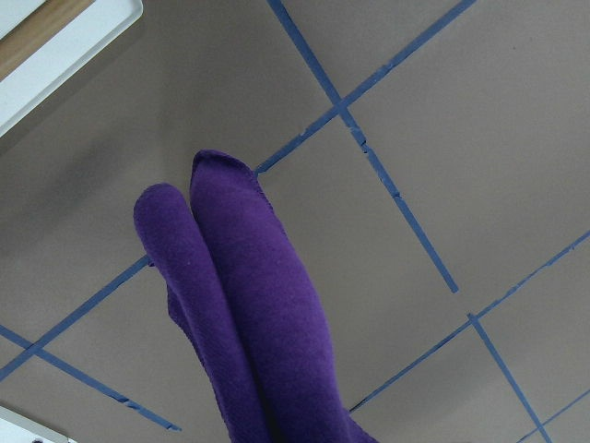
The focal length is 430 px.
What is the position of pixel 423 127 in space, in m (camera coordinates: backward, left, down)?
(-0.464, -0.138, -0.104)

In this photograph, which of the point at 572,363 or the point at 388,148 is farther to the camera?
the point at 572,363

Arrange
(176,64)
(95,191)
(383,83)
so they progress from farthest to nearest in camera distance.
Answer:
(383,83)
(95,191)
(176,64)

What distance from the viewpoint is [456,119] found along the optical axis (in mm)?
471

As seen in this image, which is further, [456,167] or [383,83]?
[456,167]

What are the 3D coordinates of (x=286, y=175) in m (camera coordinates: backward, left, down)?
(-0.442, 0.010, -0.050)

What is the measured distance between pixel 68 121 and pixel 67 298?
18.1 cm

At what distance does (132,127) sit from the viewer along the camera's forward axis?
1.238ft

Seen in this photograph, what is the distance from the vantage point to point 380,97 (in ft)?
1.420

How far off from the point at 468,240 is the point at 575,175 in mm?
166

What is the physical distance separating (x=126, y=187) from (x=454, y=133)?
1.146 feet

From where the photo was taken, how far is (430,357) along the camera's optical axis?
0.647 metres

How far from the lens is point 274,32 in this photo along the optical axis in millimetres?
376

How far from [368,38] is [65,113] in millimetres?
276

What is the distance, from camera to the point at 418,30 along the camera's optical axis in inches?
16.25

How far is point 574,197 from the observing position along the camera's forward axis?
0.579 meters

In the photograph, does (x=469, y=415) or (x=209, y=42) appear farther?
(x=469, y=415)

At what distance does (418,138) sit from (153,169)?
277mm

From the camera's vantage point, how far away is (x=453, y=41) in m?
0.428

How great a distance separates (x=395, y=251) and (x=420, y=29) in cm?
25.1

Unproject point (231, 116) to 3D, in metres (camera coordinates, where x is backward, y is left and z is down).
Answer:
(-0.398, 0.059, -0.099)

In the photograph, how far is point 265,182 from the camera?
1.438 feet

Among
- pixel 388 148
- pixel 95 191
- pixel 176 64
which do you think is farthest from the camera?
pixel 388 148
